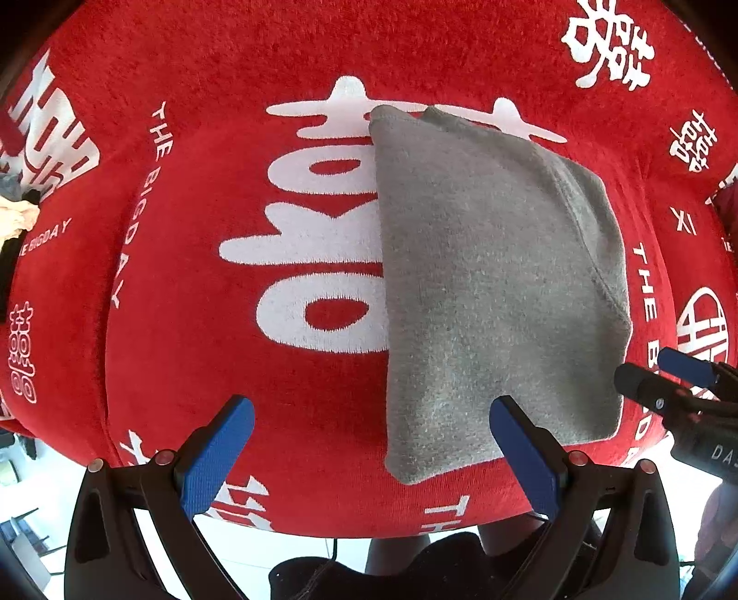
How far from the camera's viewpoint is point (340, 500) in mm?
201

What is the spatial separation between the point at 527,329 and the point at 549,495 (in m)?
0.129

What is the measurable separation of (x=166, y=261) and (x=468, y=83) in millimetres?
400

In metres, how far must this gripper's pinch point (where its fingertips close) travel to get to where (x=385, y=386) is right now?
0.080

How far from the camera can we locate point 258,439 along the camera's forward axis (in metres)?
0.201

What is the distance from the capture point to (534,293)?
17.0 cm

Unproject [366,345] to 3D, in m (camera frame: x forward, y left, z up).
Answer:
(0.212, 0.003, -0.023)

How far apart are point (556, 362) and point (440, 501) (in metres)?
0.153

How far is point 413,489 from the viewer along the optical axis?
0.204m

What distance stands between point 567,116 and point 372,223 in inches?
13.74

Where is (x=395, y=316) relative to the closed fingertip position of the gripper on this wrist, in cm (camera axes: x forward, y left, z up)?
(4.4, -1.6, 3.3)

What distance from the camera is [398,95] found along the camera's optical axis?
0.877 feet

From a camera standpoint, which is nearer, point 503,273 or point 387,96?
point 503,273

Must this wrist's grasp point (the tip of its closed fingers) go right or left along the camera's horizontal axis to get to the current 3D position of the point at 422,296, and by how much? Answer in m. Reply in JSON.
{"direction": "right", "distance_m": 0.030}

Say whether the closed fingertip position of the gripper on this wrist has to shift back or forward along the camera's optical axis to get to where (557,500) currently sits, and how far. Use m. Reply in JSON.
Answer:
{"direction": "back", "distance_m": 0.077}

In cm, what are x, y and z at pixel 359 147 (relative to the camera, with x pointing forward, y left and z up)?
(24.9, 1.2, 16.5)

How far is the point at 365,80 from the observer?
0.253 metres

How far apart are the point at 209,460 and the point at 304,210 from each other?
211 mm

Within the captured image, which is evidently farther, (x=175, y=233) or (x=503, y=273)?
(x=175, y=233)

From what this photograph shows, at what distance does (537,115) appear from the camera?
268mm

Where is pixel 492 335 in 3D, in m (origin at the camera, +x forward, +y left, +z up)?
(0.165, -0.076, -0.014)

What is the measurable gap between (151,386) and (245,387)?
11.0cm

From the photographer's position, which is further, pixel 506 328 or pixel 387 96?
pixel 387 96

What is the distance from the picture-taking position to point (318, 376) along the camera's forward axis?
0.207m

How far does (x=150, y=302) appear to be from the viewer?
22.2 cm
